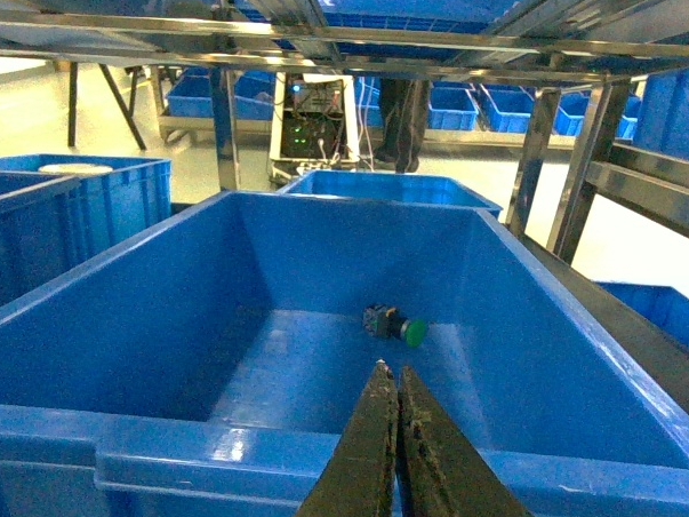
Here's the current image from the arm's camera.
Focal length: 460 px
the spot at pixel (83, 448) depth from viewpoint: 167 mm
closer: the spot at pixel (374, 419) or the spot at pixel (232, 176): the spot at pixel (374, 419)
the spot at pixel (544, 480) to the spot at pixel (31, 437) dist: 189 mm
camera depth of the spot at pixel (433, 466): 68 mm
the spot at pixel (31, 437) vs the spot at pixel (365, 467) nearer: the spot at pixel (365, 467)
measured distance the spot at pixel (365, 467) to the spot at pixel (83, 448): 146 mm
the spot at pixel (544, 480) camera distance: 158 mm
